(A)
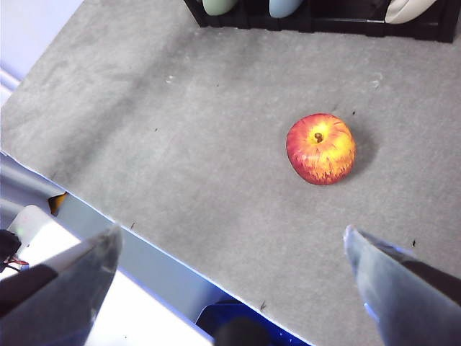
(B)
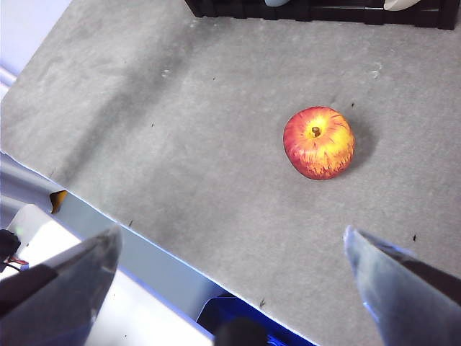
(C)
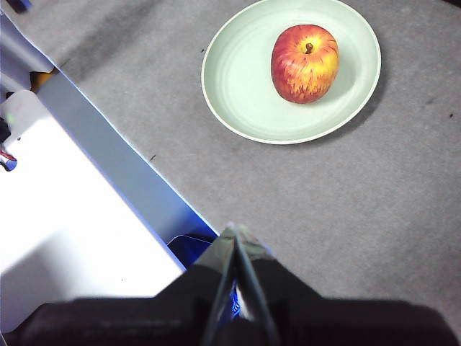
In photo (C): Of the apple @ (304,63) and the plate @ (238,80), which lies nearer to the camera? The apple.
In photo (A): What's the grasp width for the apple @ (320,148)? Roughly 6.7 centimetres.
